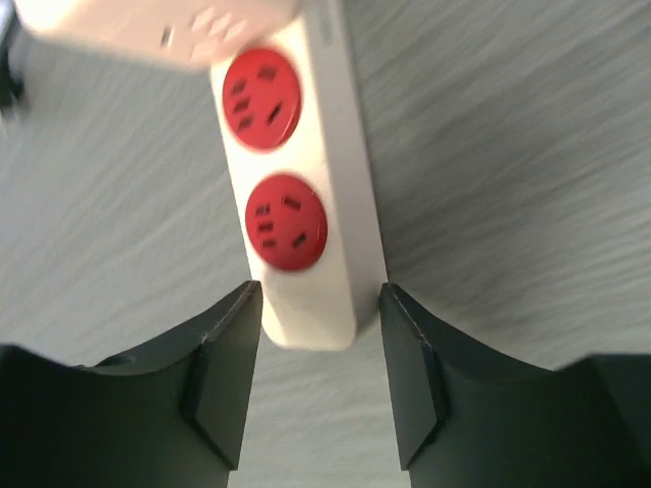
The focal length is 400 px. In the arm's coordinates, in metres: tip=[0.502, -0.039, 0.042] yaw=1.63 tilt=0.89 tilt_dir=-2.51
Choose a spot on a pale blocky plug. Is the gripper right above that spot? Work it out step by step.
Pale blocky plug: pixel (153, 25)
Spot straight below the gripper: (319, 291)
Gap right in the image: about -0.025 m
Gap up in the image: about 0.084 m
Image right, in the arm's axes = (cos(yaw), sin(yaw)) = (cos(1.63), sin(1.63)) = (-0.059, 0.998)
Image up, in the arm's axes = (-sin(yaw), cos(yaw)) = (-0.998, -0.059)
Move = gap right * image right + gap up * image up = -0.025 * (-0.059, 0.998) + 0.084 * (-0.998, -0.059) = (-0.082, -0.030) m
Goal = tip + move = (0.502, -0.039) + (-0.082, -0.030) = (0.420, -0.069) m
Distance to move = sqrt((-0.082)^2 + (-0.030)^2) = 0.087 m
Lined up (within 0.02 m)? 0.087 >= 0.02, so no
